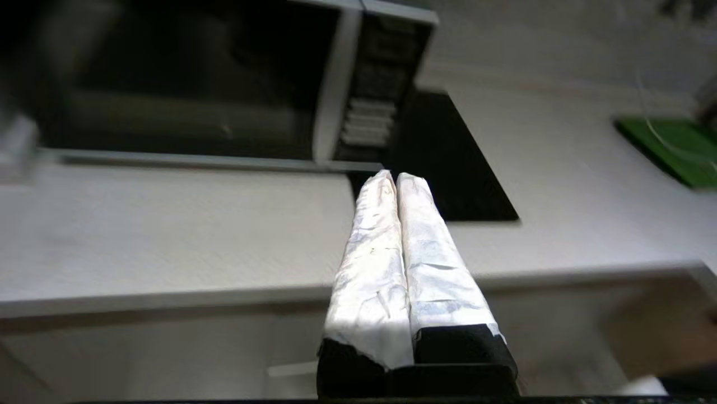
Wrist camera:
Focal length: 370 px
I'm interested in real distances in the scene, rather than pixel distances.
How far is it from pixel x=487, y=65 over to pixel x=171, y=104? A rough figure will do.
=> ~790 mm.
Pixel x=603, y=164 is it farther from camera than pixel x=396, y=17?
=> Yes.
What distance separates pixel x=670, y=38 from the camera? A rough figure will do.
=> ~990 mm.
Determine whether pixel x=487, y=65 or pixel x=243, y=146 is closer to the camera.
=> Pixel x=243, y=146.
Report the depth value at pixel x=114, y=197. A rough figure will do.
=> ~506 mm.
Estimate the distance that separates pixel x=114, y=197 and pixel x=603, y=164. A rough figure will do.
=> ~960 mm.
